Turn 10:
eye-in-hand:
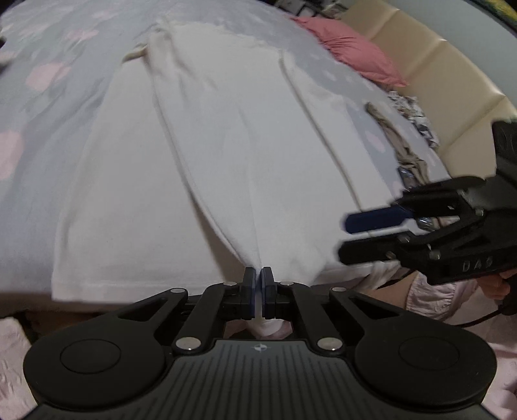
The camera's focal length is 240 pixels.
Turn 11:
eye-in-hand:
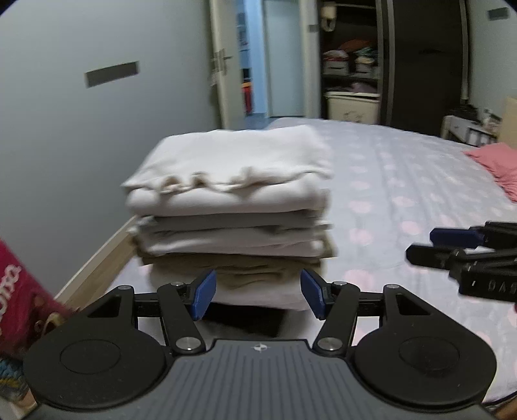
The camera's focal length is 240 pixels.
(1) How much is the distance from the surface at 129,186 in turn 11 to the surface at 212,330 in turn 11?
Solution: Around 31.3 cm.
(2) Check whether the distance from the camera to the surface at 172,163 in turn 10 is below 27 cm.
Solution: Yep.
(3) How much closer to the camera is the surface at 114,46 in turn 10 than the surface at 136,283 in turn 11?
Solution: 26.6 cm.
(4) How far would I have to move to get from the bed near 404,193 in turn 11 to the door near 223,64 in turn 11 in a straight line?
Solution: Around 182.9 cm.
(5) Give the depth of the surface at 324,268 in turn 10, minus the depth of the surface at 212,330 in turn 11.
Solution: -21.0 cm.
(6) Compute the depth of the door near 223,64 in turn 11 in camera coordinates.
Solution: Around 181.3 cm.
